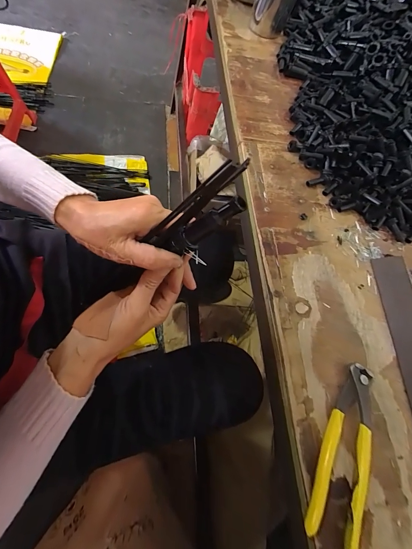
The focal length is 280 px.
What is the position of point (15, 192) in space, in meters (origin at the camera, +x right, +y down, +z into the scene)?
(-0.213, -0.093, 0.275)

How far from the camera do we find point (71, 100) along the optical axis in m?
1.15

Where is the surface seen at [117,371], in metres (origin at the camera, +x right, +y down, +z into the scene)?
(-0.138, 0.134, 0.443)

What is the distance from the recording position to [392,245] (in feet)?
1.50

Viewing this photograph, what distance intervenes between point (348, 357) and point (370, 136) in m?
0.35

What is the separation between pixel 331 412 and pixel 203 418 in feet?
0.49

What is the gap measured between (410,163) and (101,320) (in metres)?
0.51

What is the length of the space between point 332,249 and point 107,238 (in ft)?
1.08

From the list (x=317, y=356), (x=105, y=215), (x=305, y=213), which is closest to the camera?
(x=105, y=215)

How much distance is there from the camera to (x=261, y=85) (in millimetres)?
491

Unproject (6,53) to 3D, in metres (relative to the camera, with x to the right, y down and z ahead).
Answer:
(-1.021, -1.128, 1.105)

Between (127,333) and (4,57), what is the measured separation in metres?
1.68

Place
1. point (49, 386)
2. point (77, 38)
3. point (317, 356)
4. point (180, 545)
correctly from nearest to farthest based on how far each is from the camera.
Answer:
1. point (49, 386)
2. point (317, 356)
3. point (180, 545)
4. point (77, 38)

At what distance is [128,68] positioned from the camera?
4.178 feet

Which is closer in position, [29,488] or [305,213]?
[29,488]

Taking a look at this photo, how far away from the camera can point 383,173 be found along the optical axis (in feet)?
1.45

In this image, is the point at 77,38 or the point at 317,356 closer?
the point at 317,356

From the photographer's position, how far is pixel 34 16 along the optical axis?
1154mm

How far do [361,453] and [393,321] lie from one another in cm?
16.6

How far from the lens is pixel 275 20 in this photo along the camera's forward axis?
549 millimetres

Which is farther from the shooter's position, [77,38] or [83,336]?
[77,38]

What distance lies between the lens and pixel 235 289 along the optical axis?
1.12m

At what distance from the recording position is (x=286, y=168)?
0.45 meters
